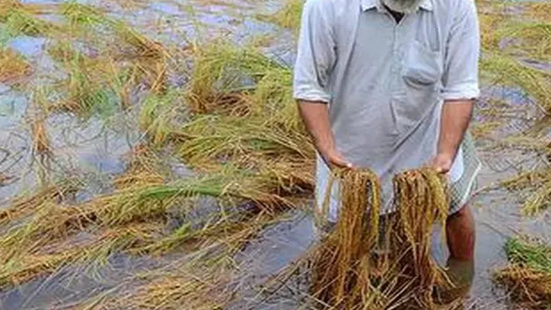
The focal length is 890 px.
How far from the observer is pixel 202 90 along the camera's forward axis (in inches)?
201

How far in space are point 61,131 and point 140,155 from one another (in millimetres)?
653

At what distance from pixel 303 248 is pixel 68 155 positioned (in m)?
1.54

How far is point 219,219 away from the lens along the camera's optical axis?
3958mm

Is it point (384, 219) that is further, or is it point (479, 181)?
point (479, 181)

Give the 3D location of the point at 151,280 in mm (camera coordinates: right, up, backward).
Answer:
(-489, -493, -3531)

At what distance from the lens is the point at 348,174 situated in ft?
9.67

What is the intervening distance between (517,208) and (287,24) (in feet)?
9.54

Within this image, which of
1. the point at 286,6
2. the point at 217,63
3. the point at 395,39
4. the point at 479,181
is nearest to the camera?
the point at 395,39

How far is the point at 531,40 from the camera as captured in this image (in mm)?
6196

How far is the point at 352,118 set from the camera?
3.04 metres

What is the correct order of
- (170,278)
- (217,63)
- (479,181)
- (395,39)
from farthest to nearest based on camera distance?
(217,63)
(479,181)
(170,278)
(395,39)

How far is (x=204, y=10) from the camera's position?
7.27 metres

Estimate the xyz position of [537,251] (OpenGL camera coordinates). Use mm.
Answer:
(1067, -393, -3623)

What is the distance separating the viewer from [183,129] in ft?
15.7

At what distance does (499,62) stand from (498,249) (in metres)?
1.81

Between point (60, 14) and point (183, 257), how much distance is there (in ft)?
12.8

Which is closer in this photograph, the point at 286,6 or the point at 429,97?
the point at 429,97

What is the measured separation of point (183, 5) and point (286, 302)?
14.6 ft

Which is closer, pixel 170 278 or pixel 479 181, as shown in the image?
pixel 170 278

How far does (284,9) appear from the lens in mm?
6769

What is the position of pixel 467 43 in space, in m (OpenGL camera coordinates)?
(0.63, 0.36, -2.89)

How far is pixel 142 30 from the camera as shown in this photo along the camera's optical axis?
6.68m
